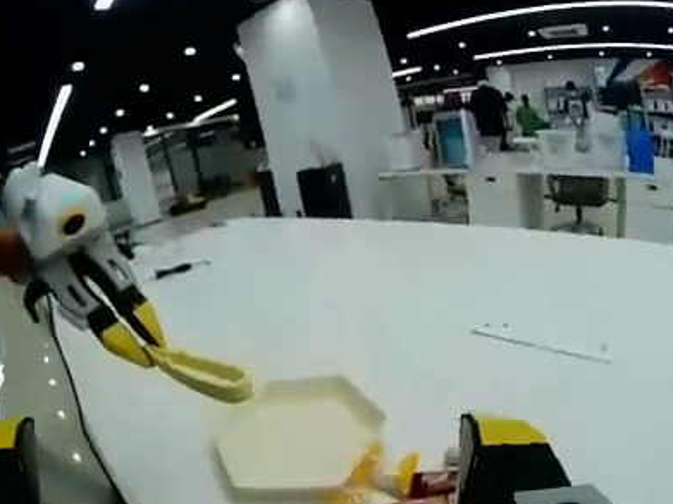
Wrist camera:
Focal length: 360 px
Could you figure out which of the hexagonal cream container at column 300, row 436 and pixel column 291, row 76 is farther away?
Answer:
pixel column 291, row 76
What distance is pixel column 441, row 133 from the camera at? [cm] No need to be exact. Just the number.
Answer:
256
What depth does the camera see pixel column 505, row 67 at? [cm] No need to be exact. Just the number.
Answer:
590
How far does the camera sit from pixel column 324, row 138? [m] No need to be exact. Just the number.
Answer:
3.12
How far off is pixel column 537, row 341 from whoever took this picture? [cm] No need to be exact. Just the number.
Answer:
54
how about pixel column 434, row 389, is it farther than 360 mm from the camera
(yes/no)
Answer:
yes
